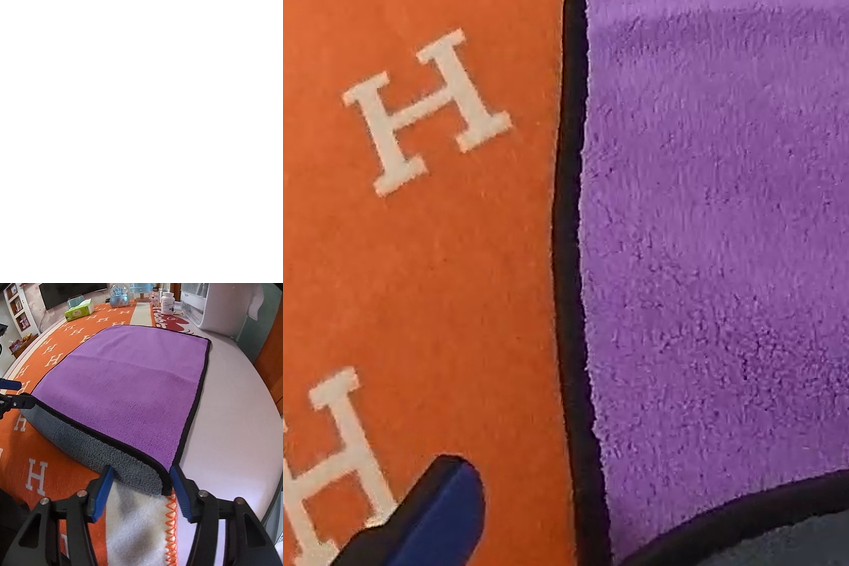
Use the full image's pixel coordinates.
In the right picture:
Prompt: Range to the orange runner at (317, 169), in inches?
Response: 7.5 in

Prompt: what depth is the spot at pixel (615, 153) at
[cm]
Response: 16.2 cm

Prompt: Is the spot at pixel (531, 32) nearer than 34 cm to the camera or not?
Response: yes

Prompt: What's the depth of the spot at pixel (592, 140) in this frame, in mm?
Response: 165 mm

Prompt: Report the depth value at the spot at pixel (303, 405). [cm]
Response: 16.8 cm

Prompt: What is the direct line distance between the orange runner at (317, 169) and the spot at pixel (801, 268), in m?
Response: 0.150 m

